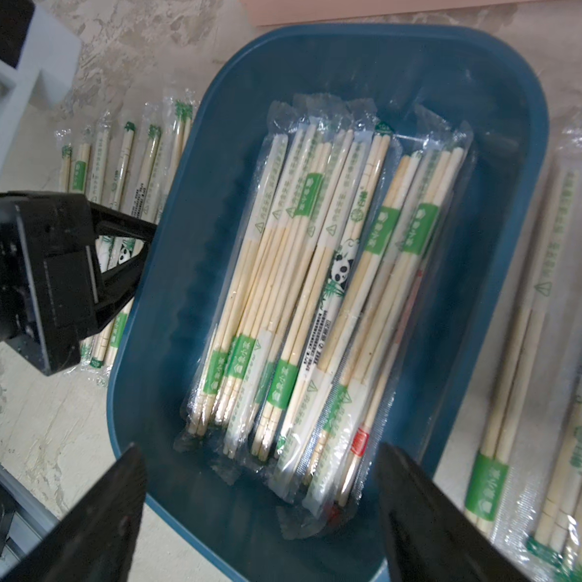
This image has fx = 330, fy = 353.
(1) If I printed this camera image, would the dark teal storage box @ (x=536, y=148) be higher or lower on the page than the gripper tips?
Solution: higher
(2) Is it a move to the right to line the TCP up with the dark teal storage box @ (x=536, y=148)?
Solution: yes
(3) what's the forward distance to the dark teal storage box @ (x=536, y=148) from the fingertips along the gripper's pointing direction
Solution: 0.069 metres
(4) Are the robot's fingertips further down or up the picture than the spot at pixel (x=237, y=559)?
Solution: up
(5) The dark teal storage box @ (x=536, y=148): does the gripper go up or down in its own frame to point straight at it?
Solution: up
